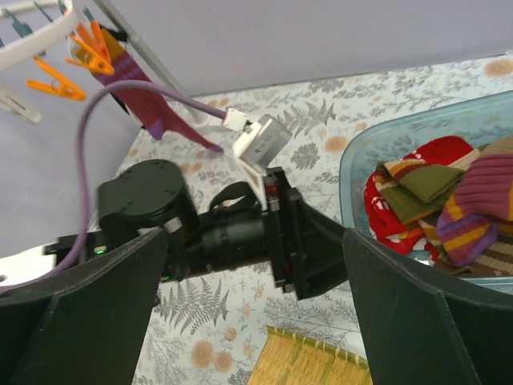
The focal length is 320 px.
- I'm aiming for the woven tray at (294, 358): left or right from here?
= right
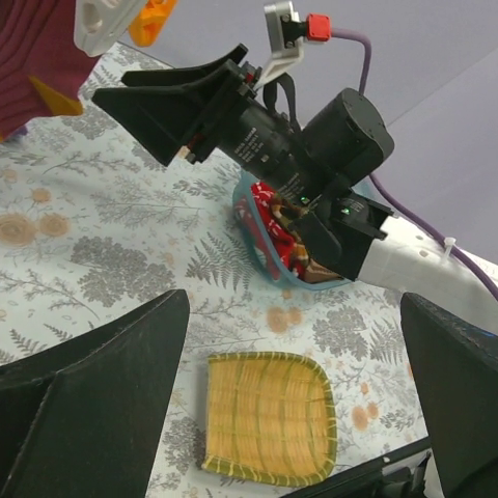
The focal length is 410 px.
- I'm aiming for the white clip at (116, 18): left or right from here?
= left
